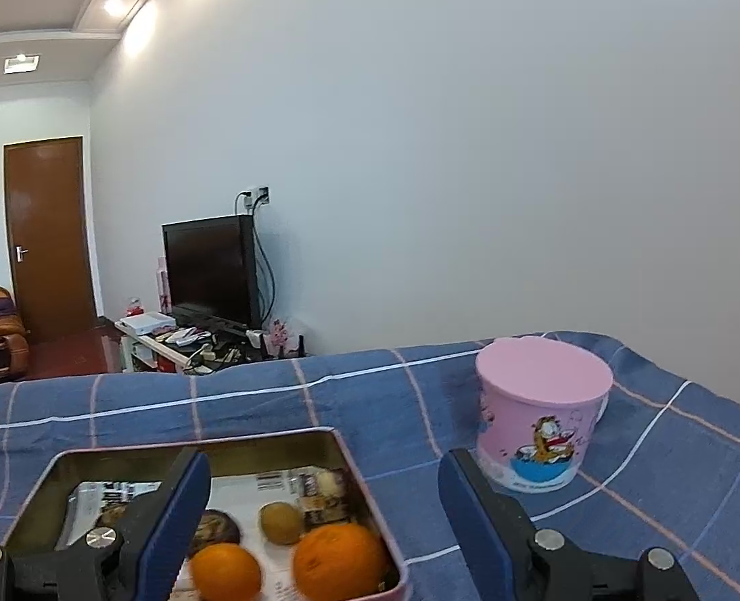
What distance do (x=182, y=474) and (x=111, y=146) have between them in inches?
149.10

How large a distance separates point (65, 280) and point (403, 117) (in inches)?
151.91

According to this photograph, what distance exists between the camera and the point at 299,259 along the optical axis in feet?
5.03

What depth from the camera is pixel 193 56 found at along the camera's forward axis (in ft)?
6.13

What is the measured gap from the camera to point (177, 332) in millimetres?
1794

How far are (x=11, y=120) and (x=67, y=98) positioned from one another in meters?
0.66

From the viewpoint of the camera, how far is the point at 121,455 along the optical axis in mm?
231

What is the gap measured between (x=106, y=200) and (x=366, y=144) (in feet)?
9.92

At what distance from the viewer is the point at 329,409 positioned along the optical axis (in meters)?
0.32

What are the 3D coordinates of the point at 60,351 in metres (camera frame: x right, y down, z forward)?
(-2.726, 0.385, 2.927)

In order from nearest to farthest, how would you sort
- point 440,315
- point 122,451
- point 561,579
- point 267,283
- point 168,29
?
point 561,579 < point 122,451 < point 440,315 < point 267,283 < point 168,29

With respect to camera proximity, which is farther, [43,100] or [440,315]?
[43,100]

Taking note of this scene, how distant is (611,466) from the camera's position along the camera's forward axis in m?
0.27

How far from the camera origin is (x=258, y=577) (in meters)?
0.17

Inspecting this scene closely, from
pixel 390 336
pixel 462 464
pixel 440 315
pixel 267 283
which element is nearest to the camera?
pixel 462 464

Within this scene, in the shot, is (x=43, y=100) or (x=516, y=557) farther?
(x=43, y=100)

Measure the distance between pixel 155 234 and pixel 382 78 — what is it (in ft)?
6.32

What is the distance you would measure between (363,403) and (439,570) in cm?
15.7

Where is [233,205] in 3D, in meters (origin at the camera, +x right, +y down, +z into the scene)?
(-0.609, -0.440, 1.785)

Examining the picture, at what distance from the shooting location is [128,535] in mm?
63

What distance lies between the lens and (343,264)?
139.7 centimetres

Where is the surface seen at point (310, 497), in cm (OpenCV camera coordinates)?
(-3.3, 11.5, 22.3)
